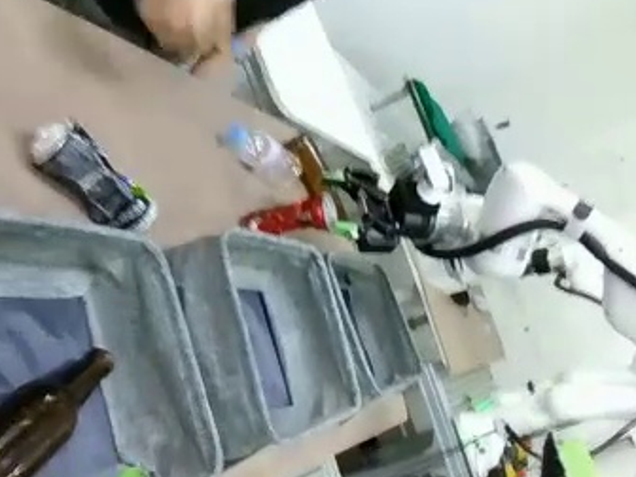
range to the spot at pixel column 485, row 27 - 323.7 centimetres
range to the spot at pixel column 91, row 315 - 58.7 centimetres
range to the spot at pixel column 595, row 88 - 339.6 centimetres
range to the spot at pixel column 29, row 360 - 50.4 centimetres
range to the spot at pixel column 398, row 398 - 124.4 centimetres
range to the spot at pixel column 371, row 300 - 121.5 centimetres
